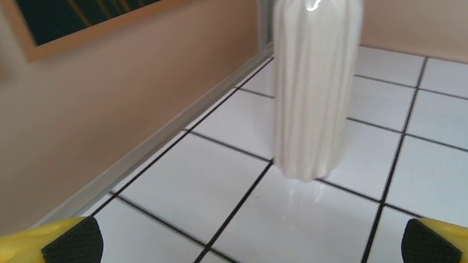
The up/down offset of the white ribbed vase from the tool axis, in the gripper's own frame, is 2.0 centimetres up.
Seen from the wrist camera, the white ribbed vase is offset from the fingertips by 4.2 centimetres right.
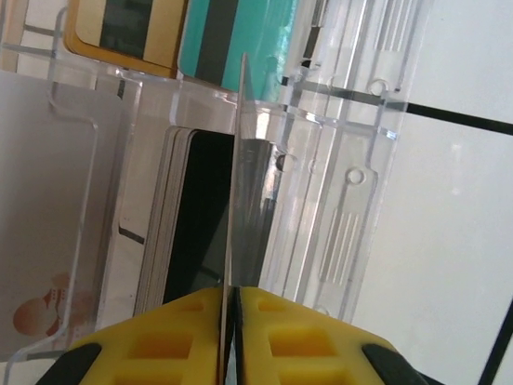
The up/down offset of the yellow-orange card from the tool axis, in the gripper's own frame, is 7.0 centimetres up.
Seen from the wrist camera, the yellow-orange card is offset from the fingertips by 2.9 centimetres left.
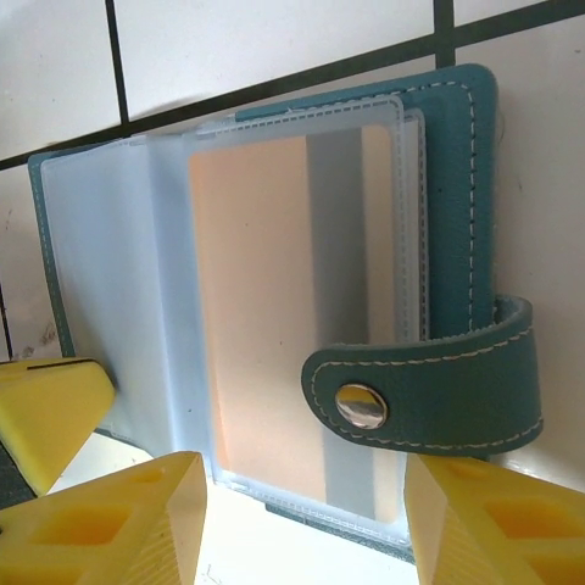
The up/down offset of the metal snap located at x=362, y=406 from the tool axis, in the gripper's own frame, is 1.7 centimetres up.
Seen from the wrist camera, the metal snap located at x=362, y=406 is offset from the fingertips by 1.0 centimetres right.
